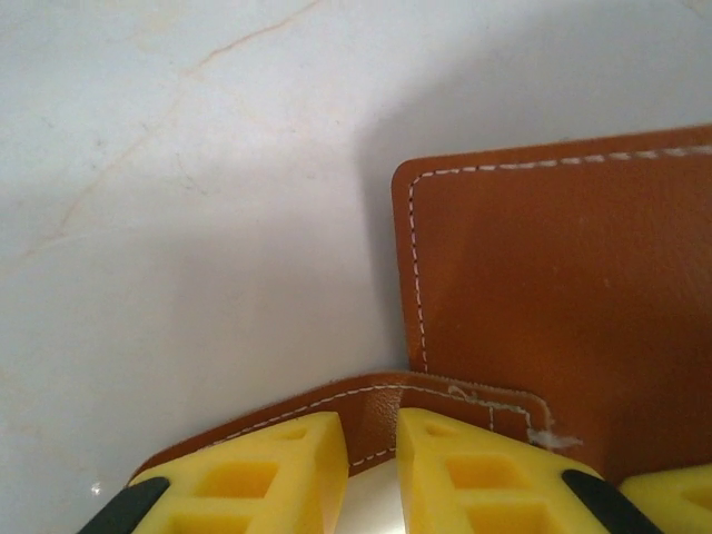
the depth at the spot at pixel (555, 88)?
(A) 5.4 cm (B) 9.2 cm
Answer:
(B) 9.2 cm
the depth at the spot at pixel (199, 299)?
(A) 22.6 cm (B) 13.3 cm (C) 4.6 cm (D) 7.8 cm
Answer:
(D) 7.8 cm
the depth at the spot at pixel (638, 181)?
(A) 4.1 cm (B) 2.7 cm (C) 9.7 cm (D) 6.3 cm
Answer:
(D) 6.3 cm
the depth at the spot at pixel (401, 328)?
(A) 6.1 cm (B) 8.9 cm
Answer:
(B) 8.9 cm
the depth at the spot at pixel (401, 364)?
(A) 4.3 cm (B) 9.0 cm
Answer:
(B) 9.0 cm
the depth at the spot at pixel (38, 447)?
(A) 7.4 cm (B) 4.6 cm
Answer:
(A) 7.4 cm
